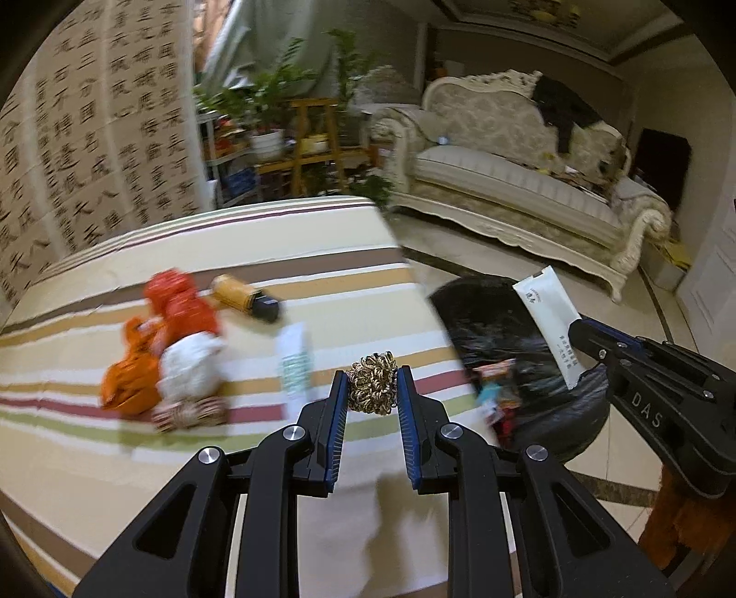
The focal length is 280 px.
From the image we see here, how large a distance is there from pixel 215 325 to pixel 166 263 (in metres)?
0.169

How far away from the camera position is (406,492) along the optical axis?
128 mm

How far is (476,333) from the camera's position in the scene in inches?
15.67

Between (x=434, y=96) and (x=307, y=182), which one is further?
(x=434, y=96)

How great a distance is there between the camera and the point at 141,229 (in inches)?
14.00

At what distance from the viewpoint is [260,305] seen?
8.25 inches

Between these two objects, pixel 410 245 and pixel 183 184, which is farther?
pixel 410 245

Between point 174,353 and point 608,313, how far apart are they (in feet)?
5.918

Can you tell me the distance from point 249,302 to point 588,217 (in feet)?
5.217

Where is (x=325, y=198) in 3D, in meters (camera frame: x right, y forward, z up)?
(-0.071, 0.410, 0.172)

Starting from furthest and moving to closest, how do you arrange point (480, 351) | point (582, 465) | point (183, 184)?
point (183, 184) > point (582, 465) > point (480, 351)

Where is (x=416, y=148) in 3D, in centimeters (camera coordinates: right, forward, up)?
(26.3, 142.7, 93.2)

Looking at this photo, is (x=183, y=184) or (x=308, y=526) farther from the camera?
(x=183, y=184)

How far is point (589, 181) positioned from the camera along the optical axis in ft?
3.794

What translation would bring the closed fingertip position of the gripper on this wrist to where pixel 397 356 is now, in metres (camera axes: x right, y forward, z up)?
(0.019, 0.067, 0.001)

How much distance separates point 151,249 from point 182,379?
0.935ft

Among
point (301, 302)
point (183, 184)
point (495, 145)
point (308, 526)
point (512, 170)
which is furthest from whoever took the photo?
point (495, 145)

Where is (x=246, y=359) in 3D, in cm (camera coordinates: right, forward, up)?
(-9.2, 19.1, -3.6)

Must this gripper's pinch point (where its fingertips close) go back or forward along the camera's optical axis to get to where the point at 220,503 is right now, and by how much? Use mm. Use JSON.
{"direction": "back", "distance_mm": 78}

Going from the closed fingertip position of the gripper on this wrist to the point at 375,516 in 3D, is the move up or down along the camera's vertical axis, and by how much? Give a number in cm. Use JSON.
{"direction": "down", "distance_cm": 7.4}

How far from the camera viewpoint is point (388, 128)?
4.565 feet

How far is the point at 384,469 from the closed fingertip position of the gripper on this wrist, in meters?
0.055

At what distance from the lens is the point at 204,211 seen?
0.967 metres

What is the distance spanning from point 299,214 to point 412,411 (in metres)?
0.340

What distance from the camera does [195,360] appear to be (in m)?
0.148

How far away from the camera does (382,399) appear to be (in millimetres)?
118

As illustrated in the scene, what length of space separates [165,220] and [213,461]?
1129 mm
